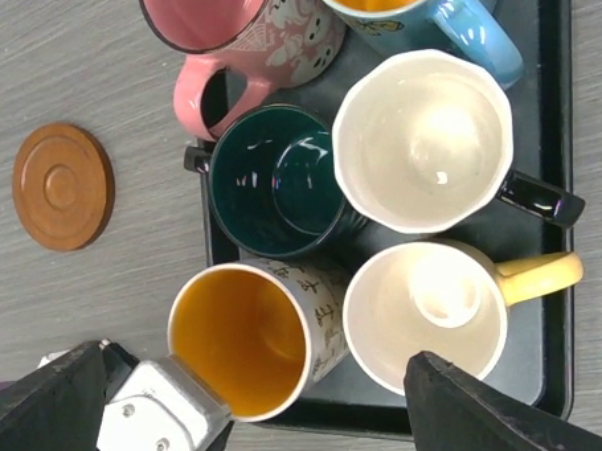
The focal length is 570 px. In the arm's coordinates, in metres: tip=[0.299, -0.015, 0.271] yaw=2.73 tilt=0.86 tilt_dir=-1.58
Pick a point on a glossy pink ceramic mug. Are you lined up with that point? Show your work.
Glossy pink ceramic mug: pixel (200, 20)
Where the gripper would land if it went straight down: (405, 288)
Offset right in the picture ≈ -0.109 m
Offset up in the picture ≈ 0.152 m
Picture right, in the arm's axes = (cos(yaw), sin(yaw)) = (cos(2.73), sin(2.73)) = (-0.916, 0.400)
Picture up, in the arm's axes = (-sin(yaw), cos(yaw)) = (-0.400, -0.916)
Move = offset right * picture right + offset up * picture up = -0.109 * (-0.916, 0.400) + 0.152 * (-0.400, -0.916) = (0.039, -0.183) m
Goal = tip + move = (0.299, -0.015) + (0.039, -0.183) = (0.338, -0.198) m
Distance to move = sqrt(0.039^2 + (-0.183)^2) = 0.187 m
Lined up (within 0.02 m)? 0.187 >= 0.02, so no
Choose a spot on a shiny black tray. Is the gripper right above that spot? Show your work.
Shiny black tray: pixel (348, 406)
Where the gripper would land if it went straight down: (405, 288)
Offset right in the picture ≈ -0.051 m
Offset up in the picture ≈ -0.094 m
Picture right, in the arm's axes = (cos(yaw), sin(yaw)) = (cos(2.73), sin(2.73)) = (-0.916, 0.400)
Picture up, in the arm's axes = (-sin(yaw), cos(yaw)) = (-0.400, -0.916)
Move = offset right * picture right + offset up * picture up = -0.051 * (-0.916, 0.400) + (-0.094) * (-0.400, -0.916) = (0.084, 0.066) m
Goal = tip + move = (0.299, -0.015) + (0.084, 0.066) = (0.383, 0.051) m
Distance to move = sqrt(0.084^2 + 0.066^2) = 0.107 m
Lined up (within 0.02 m)? 0.107 >= 0.02, so no
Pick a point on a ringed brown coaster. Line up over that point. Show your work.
Ringed brown coaster: pixel (64, 188)
Where the gripper would land if it went straight down: (405, 288)
Offset right in the picture ≈ -0.306 m
Offset up in the picture ≈ 0.071 m
Picture right, in the arm's axes = (cos(yaw), sin(yaw)) = (cos(2.73), sin(2.73)) = (-0.916, 0.400)
Picture up, in the arm's axes = (-sin(yaw), cos(yaw)) = (-0.400, -0.916)
Move = offset right * picture right + offset up * picture up = -0.306 * (-0.916, 0.400) + 0.071 * (-0.400, -0.916) = (0.252, -0.187) m
Goal = tip + move = (0.299, -0.015) + (0.252, -0.187) = (0.551, -0.202) m
Distance to move = sqrt(0.252^2 + (-0.187)^2) = 0.314 m
Lined up already (within 0.02 m)? 0.314 >= 0.02, so no
